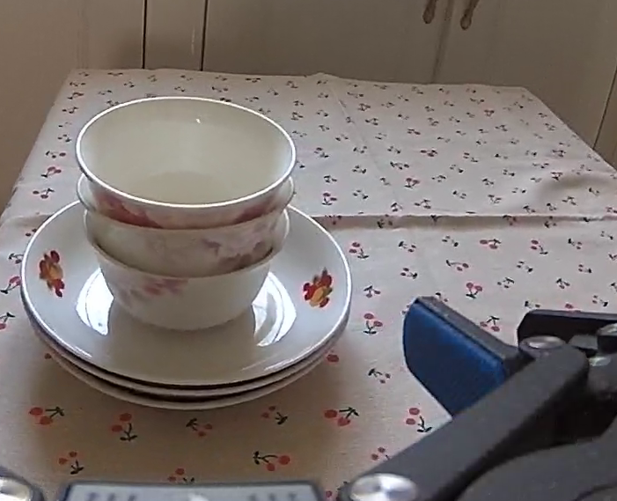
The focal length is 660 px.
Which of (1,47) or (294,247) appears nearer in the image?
(294,247)

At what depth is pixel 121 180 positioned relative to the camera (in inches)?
13.09

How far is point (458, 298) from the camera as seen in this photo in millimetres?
432

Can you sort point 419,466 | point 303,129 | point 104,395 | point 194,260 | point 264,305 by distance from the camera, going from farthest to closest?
point 303,129 > point 264,305 > point 104,395 > point 194,260 > point 419,466

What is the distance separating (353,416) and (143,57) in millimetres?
720

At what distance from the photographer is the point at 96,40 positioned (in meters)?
0.869

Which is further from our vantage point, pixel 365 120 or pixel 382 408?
pixel 365 120

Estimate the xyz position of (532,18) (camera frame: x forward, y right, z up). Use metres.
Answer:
(0.991, 0.380, 0.362)

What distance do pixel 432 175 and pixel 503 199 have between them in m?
0.067

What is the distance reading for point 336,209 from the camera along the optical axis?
1.665 ft

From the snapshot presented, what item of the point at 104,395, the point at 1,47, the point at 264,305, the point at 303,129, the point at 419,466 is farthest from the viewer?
the point at 1,47

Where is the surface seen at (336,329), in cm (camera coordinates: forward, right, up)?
(33.1, 1.5, -4.0)

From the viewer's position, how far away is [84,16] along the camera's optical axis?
846 millimetres

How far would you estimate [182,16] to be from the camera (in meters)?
0.878

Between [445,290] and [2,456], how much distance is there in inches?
11.54

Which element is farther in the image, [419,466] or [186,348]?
[186,348]

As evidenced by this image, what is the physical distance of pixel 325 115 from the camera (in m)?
0.647

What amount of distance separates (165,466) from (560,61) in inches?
39.23

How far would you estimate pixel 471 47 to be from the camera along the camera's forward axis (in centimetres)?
99.8

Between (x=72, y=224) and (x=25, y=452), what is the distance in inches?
5.71

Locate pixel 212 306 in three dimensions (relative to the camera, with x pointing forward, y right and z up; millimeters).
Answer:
(324, -47, -28)

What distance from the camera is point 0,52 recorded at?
846 millimetres

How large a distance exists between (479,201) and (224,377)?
317mm
